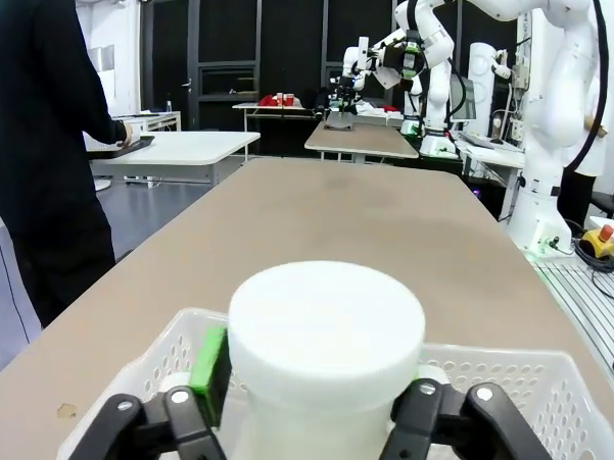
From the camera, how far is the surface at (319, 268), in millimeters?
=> Approximately 121 millimeters.
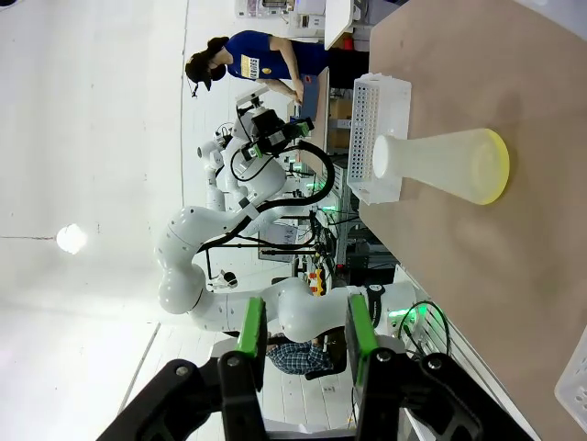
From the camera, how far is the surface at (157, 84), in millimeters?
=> Approximately 4112 millimeters.
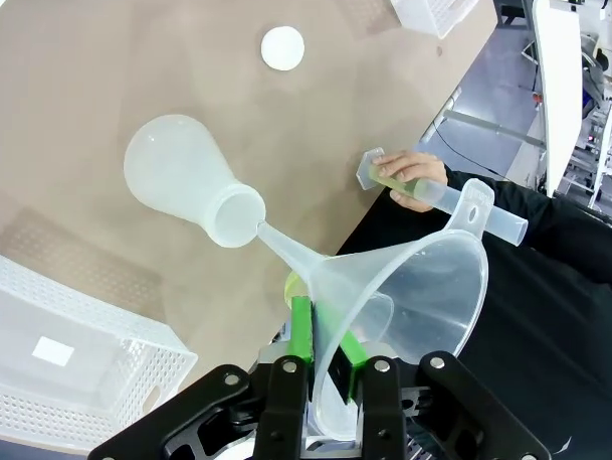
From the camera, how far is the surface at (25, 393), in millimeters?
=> Approximately 344 millimeters.
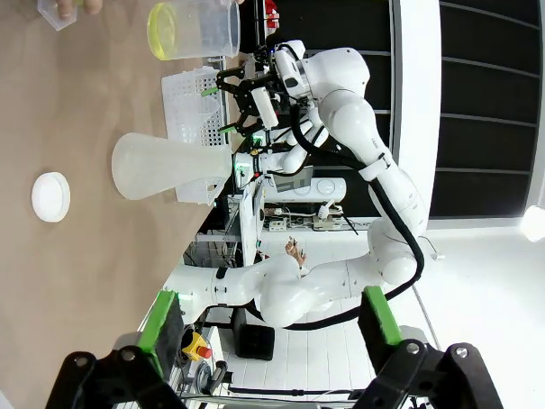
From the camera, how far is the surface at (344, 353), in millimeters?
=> Approximately 2980 millimeters.
